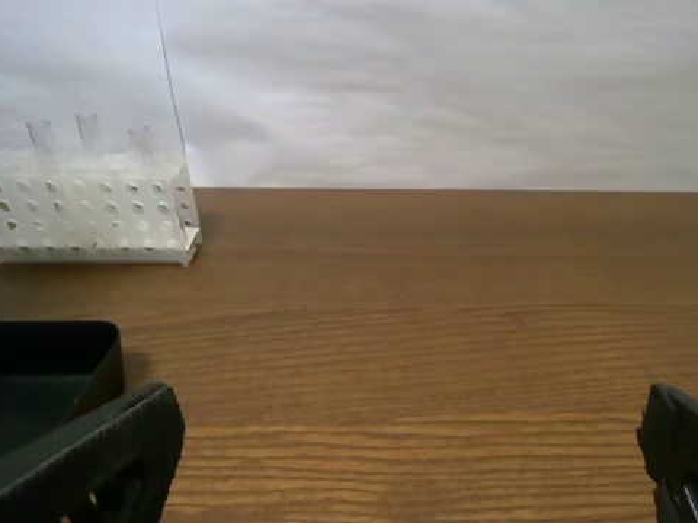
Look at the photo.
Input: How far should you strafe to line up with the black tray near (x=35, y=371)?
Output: 26.8 centimeters to the left
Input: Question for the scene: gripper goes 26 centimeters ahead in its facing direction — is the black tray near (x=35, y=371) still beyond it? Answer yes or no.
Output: no
